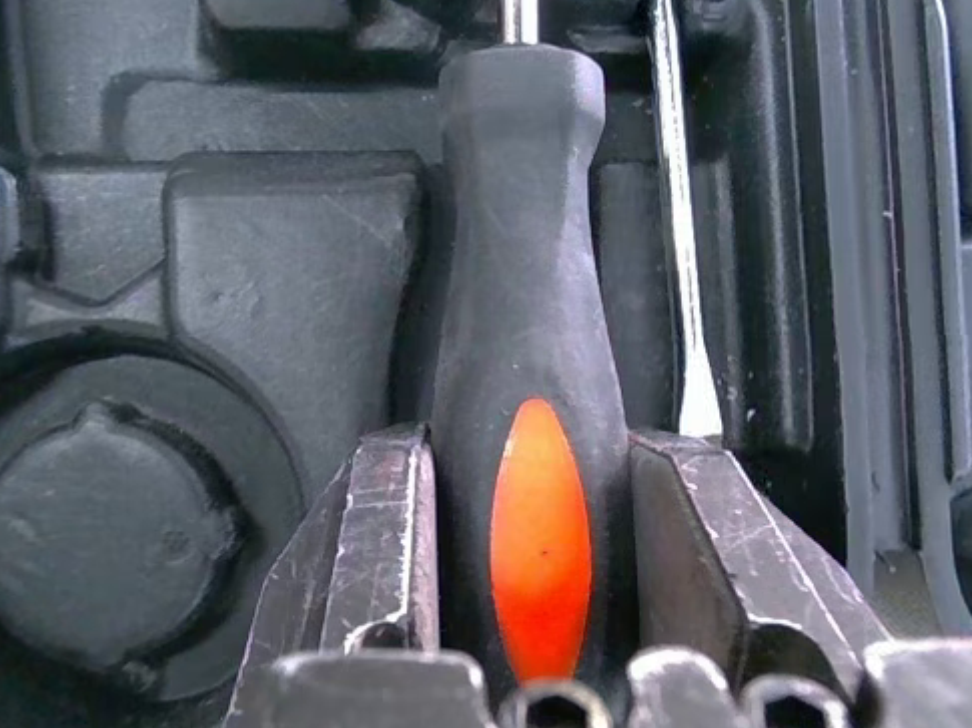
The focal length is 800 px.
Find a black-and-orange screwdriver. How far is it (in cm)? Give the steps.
Location: (528, 450)
Opposite edges: (445, 326), (603, 317)
Size in the image = √((603 − 445)² + (326 − 317)²) = 158 px
True size ≈ 1.8 cm
Distance from the camera = focal length × true size ÷ size in the image = 800 × 1.8 ÷ 158 = 9.1 cm
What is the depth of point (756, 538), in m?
0.068
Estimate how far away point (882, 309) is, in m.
0.109
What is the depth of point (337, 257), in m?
0.102
